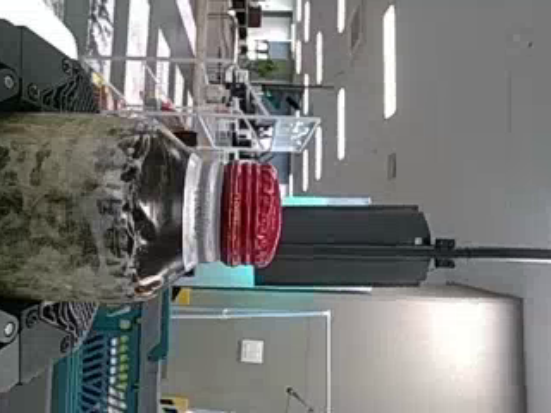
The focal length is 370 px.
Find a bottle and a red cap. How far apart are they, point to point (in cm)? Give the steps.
Bottle: pixel (81, 210), depth ≈ 11.7 cm
Red cap: pixel (252, 191), depth ≈ 14.0 cm
Offset in the image plane ≈ 5.5 cm
Depth offset = 14.0 - 11.7 = 2.3 cm
Straight-line distance = sqrt(offset in the image plane^2 + depth offset^2) = sqrt(5.5^2 + 2.3^2) = 6.0 cm
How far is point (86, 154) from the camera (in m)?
0.12
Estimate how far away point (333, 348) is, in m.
2.17
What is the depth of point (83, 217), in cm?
11.7
